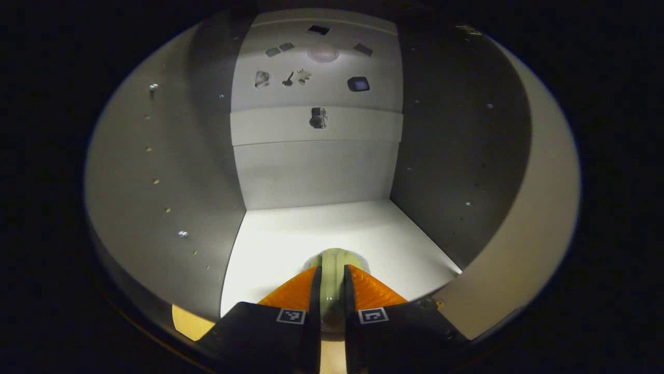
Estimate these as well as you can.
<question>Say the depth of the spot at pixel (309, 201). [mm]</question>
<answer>about 374 mm</answer>
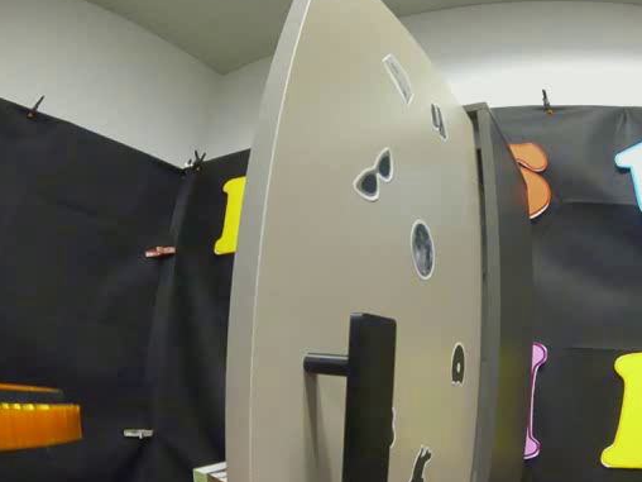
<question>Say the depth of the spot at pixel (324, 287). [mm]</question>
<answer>about 187 mm</answer>
